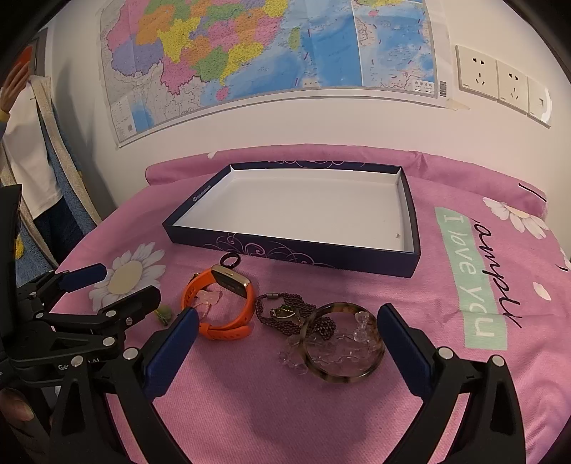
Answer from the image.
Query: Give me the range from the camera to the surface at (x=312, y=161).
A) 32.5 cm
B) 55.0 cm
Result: A)
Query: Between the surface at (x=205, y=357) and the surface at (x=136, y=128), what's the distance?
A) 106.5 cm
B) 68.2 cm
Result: B)
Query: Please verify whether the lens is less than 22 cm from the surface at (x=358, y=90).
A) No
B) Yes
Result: A)
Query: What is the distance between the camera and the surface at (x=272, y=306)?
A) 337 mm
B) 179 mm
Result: B)
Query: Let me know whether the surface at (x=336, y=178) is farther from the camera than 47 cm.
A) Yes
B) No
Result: B)
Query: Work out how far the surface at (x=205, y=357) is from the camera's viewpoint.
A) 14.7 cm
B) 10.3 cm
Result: A)
